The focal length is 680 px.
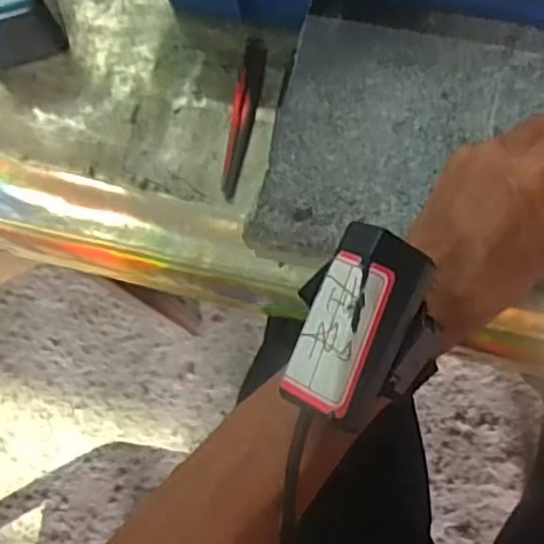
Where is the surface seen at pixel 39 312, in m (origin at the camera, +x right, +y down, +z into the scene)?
(-0.319, 0.057, 0.970)

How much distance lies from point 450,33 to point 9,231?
301mm

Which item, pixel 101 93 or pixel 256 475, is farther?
pixel 101 93

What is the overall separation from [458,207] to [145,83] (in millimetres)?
250

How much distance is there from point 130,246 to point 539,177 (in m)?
0.268

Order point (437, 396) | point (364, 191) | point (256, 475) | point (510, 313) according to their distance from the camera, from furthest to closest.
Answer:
point (437, 396), point (510, 313), point (364, 191), point (256, 475)

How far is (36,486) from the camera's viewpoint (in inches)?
36.21

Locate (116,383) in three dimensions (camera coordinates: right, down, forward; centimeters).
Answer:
(-20.9, 15.3, 94.4)

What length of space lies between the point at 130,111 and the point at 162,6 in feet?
0.251

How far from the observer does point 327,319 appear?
24.1 centimetres

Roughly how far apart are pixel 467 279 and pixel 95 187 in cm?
25.4

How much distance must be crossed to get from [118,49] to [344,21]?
0.155 m

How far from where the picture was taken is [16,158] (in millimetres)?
443

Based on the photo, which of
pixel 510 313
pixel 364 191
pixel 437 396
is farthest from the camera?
pixel 437 396

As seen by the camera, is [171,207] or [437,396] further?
[437,396]

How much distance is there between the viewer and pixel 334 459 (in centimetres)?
28.3

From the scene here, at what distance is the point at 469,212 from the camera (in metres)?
0.273

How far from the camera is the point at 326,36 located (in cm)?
38.4

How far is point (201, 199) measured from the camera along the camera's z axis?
0.430 metres

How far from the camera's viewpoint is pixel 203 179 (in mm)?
432

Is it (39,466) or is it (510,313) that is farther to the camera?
(39,466)

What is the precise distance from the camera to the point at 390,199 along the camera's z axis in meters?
0.361

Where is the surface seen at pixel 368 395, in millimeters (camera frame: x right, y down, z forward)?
(35, 44, 241)
